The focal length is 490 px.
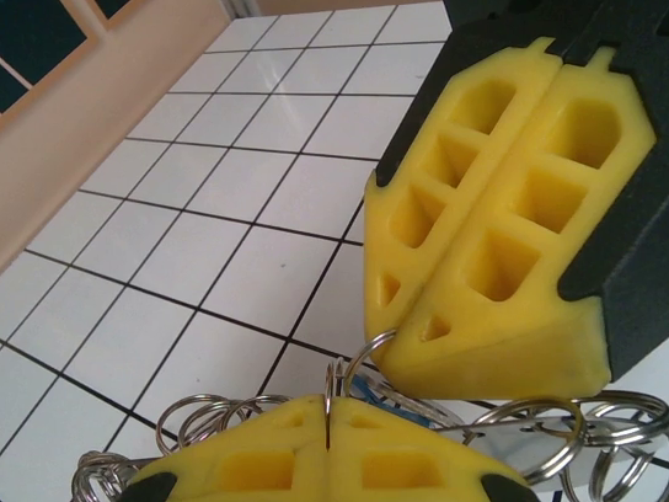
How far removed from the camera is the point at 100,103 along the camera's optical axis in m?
0.67

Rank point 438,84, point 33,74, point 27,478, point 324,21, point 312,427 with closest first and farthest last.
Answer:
point 312,427 < point 438,84 < point 27,478 < point 33,74 < point 324,21

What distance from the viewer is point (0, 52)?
1.813ft

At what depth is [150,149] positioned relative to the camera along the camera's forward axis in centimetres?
62.5

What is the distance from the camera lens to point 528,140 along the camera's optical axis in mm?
82

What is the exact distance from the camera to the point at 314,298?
396mm

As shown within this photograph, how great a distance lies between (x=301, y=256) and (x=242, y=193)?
4.86 inches

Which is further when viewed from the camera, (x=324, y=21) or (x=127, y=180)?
(x=324, y=21)

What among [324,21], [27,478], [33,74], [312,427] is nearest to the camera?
[312,427]

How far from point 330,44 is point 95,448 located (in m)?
0.54

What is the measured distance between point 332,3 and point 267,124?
1.044 feet

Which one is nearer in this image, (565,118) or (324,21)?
(565,118)

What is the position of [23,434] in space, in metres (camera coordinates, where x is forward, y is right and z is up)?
(0.401, -0.263, -0.156)

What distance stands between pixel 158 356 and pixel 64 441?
97 mm

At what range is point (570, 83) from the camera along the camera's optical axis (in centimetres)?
8.0

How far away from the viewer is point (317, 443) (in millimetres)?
72

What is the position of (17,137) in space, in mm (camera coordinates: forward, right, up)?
(585, -395, 142)

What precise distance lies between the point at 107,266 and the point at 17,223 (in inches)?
7.71

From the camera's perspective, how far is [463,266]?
84 mm

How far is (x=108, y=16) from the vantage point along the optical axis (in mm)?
657

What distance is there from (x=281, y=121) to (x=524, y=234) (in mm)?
521

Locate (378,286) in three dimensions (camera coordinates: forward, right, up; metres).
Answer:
(0.094, 0.008, -0.007)

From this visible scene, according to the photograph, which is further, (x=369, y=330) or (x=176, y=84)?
(x=176, y=84)
